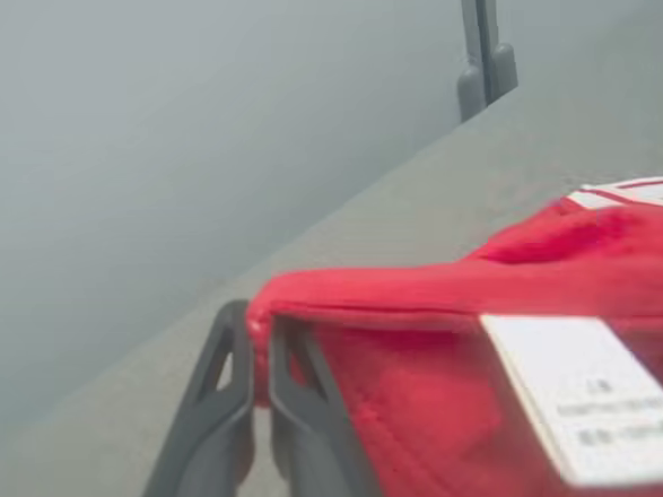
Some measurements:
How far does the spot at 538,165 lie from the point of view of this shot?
401 mm

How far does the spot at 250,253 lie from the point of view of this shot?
706 mm

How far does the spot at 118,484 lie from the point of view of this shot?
308 mm

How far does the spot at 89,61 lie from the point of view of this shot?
506 mm

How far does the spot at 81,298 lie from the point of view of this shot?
598 mm

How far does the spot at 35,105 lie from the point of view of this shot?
494 mm

